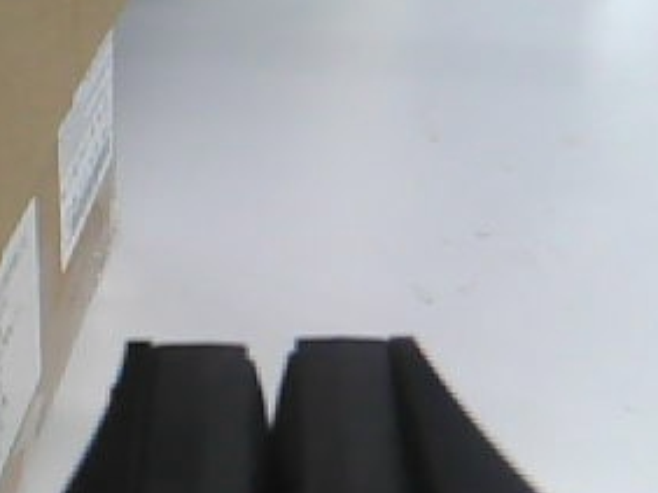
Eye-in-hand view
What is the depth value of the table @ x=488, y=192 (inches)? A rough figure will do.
I'd estimate 19 in.

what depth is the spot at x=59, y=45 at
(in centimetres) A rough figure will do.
It's 27 cm away.

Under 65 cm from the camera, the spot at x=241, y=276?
Yes

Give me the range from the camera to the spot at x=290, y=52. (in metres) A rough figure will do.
Maybe 0.57 m.

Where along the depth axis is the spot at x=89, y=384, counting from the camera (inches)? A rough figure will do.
Depth: 15 in.

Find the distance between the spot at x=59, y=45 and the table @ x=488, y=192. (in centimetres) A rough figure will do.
About 25 cm, straight-line.

